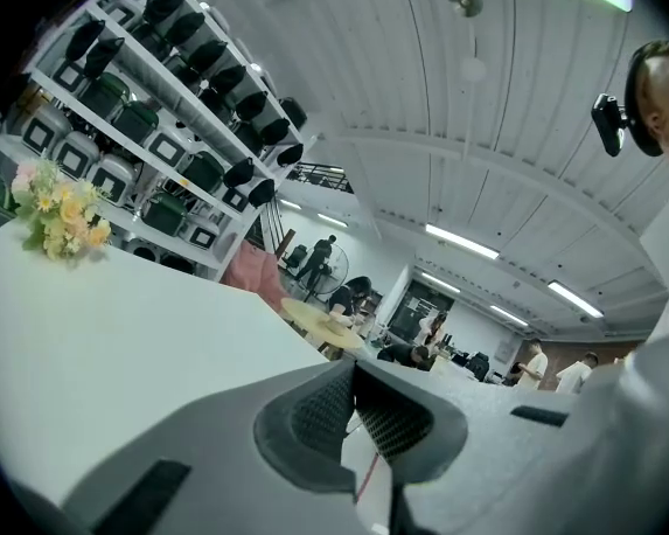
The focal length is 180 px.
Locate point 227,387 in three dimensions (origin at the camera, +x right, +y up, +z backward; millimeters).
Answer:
(-177, -189, -229)

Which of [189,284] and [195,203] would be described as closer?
[189,284]

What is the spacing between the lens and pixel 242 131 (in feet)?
3.485

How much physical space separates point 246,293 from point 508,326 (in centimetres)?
656.4

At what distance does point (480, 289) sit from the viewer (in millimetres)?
3854

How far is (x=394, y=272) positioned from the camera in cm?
437.3

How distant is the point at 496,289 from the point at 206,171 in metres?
5.600

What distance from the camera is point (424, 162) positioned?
1.977 m

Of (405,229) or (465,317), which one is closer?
(405,229)

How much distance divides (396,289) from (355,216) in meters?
2.322

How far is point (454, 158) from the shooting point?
4.677 feet

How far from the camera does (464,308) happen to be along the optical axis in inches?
173.01

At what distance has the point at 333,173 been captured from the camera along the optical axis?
5.134m

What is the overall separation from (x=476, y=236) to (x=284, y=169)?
3076 mm

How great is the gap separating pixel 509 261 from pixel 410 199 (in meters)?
2.186

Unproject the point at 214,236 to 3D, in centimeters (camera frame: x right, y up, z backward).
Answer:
(-107.4, 28.1, -142.8)

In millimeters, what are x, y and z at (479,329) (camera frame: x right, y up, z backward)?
(4261, -1842, -4048)

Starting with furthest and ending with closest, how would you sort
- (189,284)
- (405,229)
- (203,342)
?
(405,229) > (189,284) > (203,342)

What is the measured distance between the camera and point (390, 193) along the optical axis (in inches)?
120.31

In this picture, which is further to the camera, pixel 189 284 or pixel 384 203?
pixel 384 203

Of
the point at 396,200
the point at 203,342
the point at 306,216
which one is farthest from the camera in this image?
the point at 306,216

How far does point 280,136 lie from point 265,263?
1.363 meters

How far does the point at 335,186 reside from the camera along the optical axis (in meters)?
4.973
